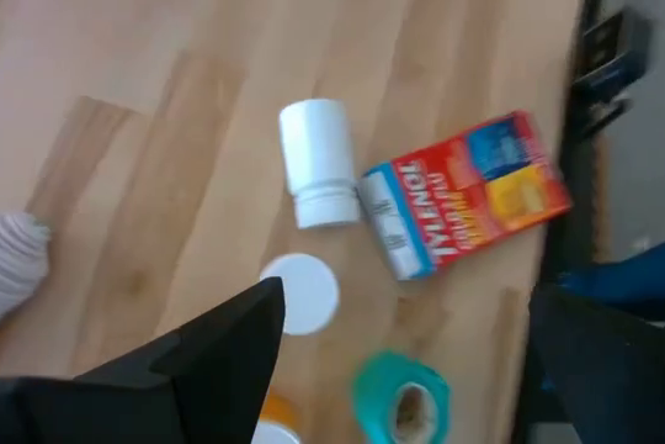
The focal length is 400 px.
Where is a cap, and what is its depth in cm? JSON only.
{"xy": [302, 294], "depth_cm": 17.2}
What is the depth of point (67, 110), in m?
0.22
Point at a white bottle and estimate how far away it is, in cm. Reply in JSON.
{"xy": [318, 163], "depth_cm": 21.2}
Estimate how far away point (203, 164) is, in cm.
23.3
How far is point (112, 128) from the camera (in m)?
0.22
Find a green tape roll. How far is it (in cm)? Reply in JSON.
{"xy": [400, 397], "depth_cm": 19.4}
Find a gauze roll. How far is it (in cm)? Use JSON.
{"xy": [1, 265], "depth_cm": 17.9}
